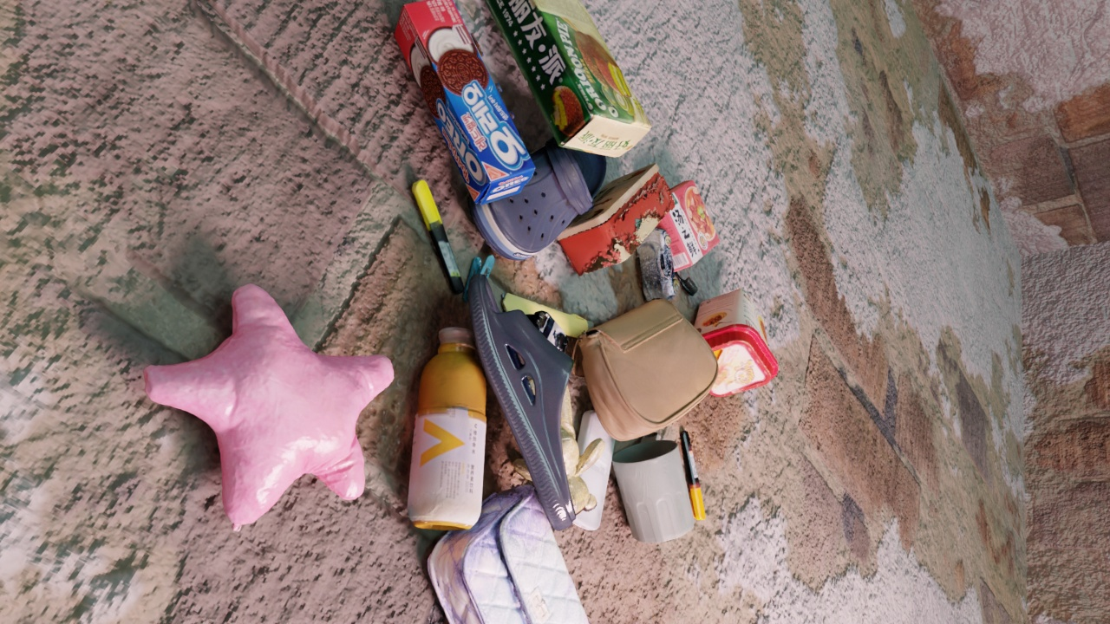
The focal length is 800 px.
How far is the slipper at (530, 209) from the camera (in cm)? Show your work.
Edge pixels: (493, 250), (602, 156)
Actual size parallel to the image plane ≈ 16.7 cm
Apparent size = √((602 − 493)² + (250 − 156)²) = 144 px
Distance = focal length × actual size / apparent size = 800 × 16.7 / 144 = 92.8 cm
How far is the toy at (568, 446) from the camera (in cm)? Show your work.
Edge pixels: (570, 388), (514, 467)
Actual size parallel to the image plane ≈ 10.7 cm
Apparent size = √((570 − 514)² + (467 − 388)²) = 97 px
Distance = focal length × actual size / apparent size = 800 × 10.7 / 97 = 88.2 cm
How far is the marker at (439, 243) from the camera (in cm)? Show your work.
Edge pixels: (416, 180), (461, 292)
Actual size parallel to the image plane ≈ 12.5 cm
Apparent size = √((461 − 416)² + (292 − 180)²) = 121 px
Distance = focal length × actual size / apparent size = 800 × 12.5 / 121 = 82.6 cm
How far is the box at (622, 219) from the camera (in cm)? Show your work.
Edge pixels: (661, 174), (573, 269)
Actual size parallel to the image plane ≈ 16.3 cm
Apparent size = √((661 − 573)² + (269 − 174)²) = 129 px
Distance = focal length × actual size / apparent size = 800 × 16.3 / 129 = 101.1 cm
